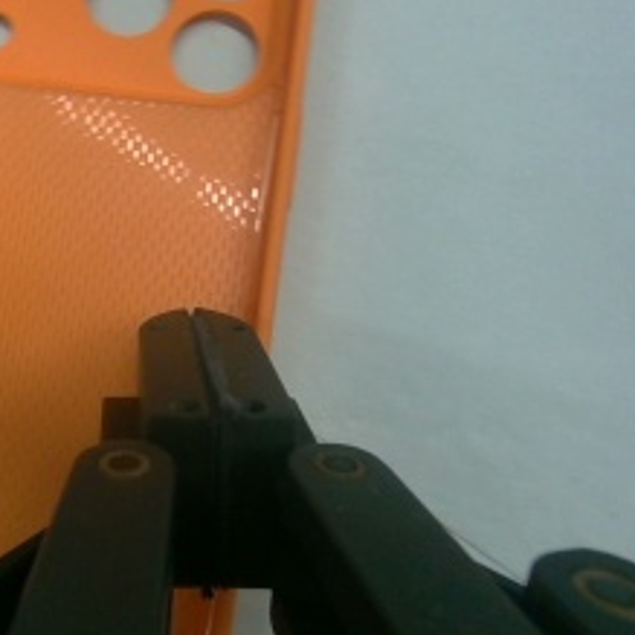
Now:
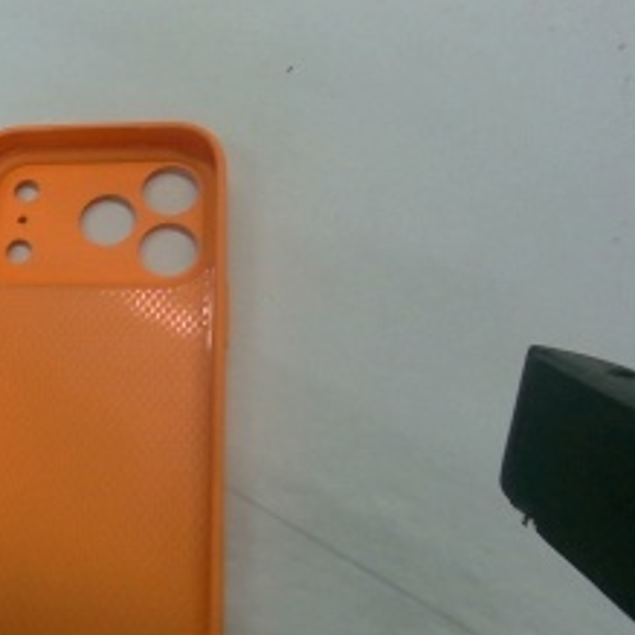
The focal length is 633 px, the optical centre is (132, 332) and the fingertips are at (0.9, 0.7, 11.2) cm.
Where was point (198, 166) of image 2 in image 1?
out of view
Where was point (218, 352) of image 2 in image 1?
[275, 215]
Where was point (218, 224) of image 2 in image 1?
[297, 26]
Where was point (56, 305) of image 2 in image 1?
[45, 120]
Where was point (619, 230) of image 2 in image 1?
out of view
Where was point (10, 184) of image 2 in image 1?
out of view
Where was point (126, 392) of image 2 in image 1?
[137, 258]
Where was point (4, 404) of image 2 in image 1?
out of view
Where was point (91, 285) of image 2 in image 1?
[97, 93]
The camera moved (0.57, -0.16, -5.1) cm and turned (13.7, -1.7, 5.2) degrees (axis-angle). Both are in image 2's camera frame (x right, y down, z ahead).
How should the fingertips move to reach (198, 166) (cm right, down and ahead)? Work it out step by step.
Match in image 1: out of view, so can't triangulate
Depth by eye ≈ 18.9 cm
Right of the camera = (x - centre x) · depth / focal length = (198 - 132) · 18.9 / 633 = 2.0 cm
Down from the camera = (y - centre y) · depth / focal length = (166 - 332) · 18.9 / 633 = -5.0 cm
From the fingertips = (right, down, depth) - fingertips = (2.0, -5.0, 18.9) - (0.9, 0.7, 11.2) = (1.1, -5.7, 7.7) cm
Is that point where the fingertips would close? no
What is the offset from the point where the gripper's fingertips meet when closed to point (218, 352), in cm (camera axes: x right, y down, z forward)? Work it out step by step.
Match in image 1: (275, 215)
Lens distortion: small
Corrected for the turn = (275, 215) rotated by (-13.7, 1.7, -5.2) degrees = (288, 354)
Parallax in x = 288 - 218 = 70 px
Pixels from centre = 288 - 132 = 156 px
Depth = (focal length · move right - pixels from centre · move ahead) / parallax = (633 · 0.57 - 156 · (-5.1)) / 70 = (360.81 - (-795.6)) / 70 = 1156.41 / 70 = 16.5 cm
Right of the camera = (x - centre x) · depth / focal length = (218 - 132) · 16.5 / 633 = 2.2 cm
Down from the camera = (y - centre y) · depth / focal length = (352 - 332) · 16.5 / 633 = 0.5 cm
From the fingertips = (right, down, depth) - fingertips = (2.2, 0.5, 16.5) - (0.9, 0.7, 11.2) = (1.3, -0.2, 5.3) cm
Is that point where the fingertips would close? no
